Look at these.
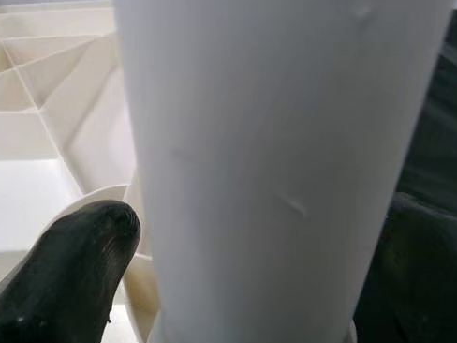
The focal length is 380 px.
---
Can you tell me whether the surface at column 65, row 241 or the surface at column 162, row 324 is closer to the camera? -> the surface at column 65, row 241
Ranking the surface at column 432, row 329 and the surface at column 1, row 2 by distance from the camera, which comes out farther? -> the surface at column 1, row 2
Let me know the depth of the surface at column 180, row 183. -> 2.7 inches
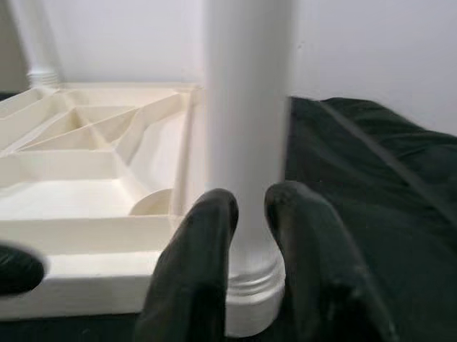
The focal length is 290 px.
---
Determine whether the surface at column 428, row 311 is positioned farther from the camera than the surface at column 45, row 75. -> no
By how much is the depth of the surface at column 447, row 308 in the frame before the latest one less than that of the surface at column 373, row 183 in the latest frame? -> 10.1 inches
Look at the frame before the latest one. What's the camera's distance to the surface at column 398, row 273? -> 3.1 inches
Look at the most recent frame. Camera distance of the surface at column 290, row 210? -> 3.1 inches
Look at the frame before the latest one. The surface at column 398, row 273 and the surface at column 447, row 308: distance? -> 0.5 inches
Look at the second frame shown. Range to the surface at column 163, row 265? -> 2.6 inches
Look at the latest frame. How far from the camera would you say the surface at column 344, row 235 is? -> 2.6 inches
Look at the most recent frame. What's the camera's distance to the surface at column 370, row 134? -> 18.2 inches
